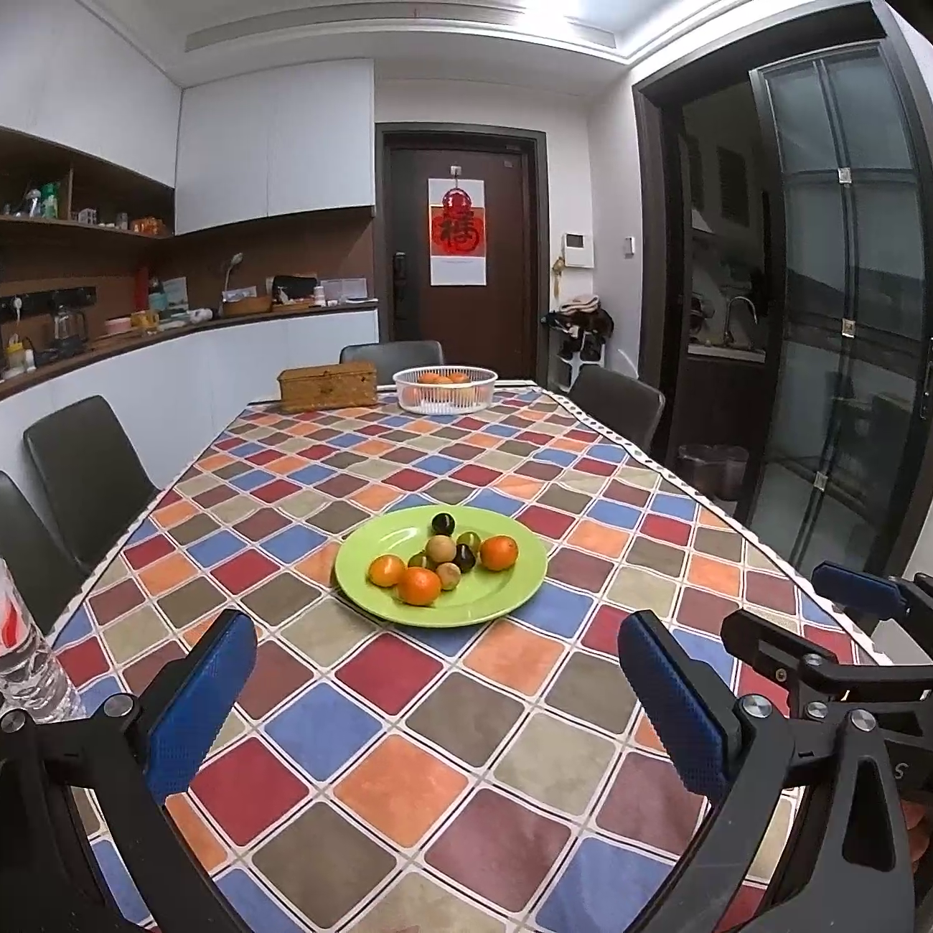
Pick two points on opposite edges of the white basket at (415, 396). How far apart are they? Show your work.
Physical size ~ 22.9 cm
Opposite edges: (397, 390), (493, 390)
Size in pixels = 493 - 397 = 96 px
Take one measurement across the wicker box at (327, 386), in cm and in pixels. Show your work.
Physical size ~ 24.9 cm
Opposite edges: (280, 391), (376, 382)
Size in pixels = sqrt((376 - 280)**2 + (391 - 382)**2) = 96 px
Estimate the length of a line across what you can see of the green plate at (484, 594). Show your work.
Physical size ~ 21.7 cm
Opposite edges: (335, 566), (546, 566)
Size in pixels = 546 - 335 = 211 px
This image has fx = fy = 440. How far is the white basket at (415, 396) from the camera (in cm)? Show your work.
Distance = focal length * physical size / size in pixels = 440 * 22.9 / 96 = 105.0 cm
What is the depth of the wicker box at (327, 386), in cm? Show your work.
Distance = focal length * physical size / size in pixels = 440 * 24.9 / 96 = 114.1 cm
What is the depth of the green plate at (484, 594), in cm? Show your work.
Distance = focal length * physical size / size in pixels = 440 * 21.7 / 211 = 45.3 cm
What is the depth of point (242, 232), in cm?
184.1
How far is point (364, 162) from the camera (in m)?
1.632
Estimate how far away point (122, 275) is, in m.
1.615
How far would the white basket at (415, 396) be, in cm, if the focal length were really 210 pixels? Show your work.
Distance = focal length * physical size / size in pixels = 210 * 22.9 / 96 = 50.1 cm
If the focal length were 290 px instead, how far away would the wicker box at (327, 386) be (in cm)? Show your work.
Distance = focal length * physical size / size in pixels = 290 * 24.9 / 96 = 75.2 cm
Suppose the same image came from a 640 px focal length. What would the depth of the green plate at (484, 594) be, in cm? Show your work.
Distance = focal length * physical size / size in pixels = 640 * 21.7 / 211 = 65.8 cm
